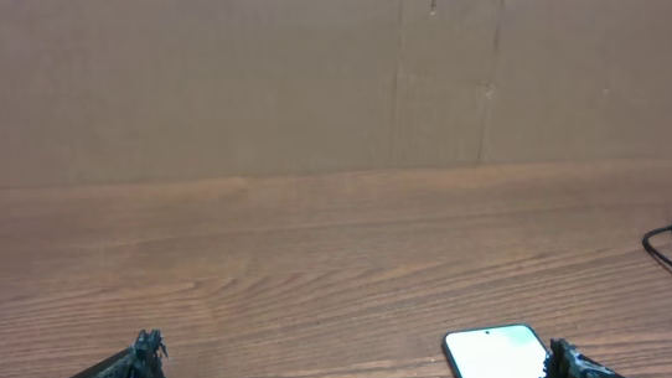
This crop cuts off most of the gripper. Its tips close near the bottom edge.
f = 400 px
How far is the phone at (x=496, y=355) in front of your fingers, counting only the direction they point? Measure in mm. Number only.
161
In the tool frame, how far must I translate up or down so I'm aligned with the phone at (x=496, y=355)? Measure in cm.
down: 15.4
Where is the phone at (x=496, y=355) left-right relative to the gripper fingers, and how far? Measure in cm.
right: 10.6
